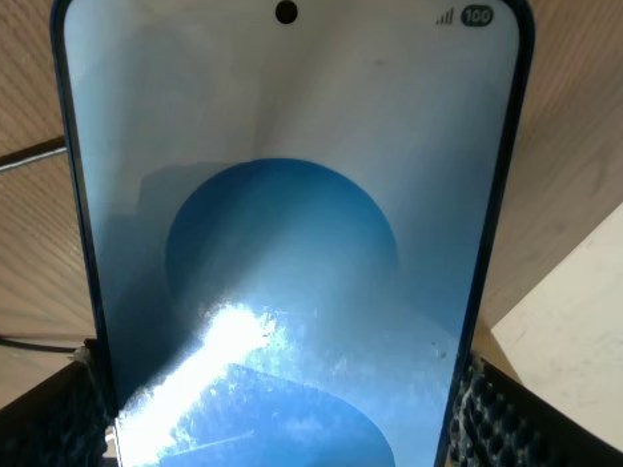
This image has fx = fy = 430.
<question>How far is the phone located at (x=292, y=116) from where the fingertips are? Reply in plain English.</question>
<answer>The gap from the gripper tips to the phone located at (x=292, y=116) is around 5.7cm.</answer>
